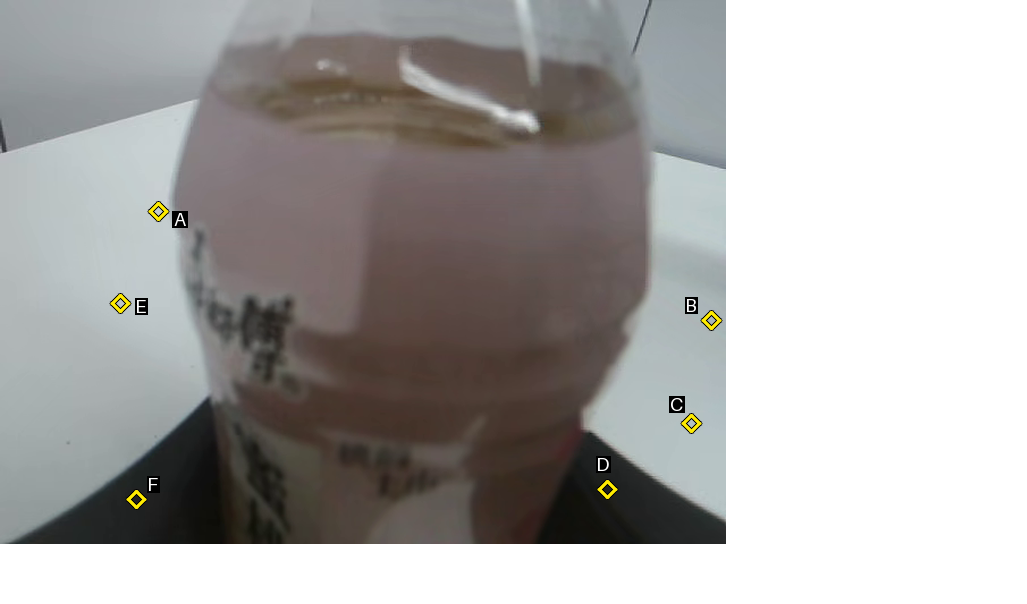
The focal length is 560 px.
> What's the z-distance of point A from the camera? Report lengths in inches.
15.5 inches
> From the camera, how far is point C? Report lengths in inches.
10.6 inches
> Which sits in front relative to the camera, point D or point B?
Point D
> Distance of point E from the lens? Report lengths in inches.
12.0 inches
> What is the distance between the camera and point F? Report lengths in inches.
2.9 inches
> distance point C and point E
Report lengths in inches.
11.6 inches
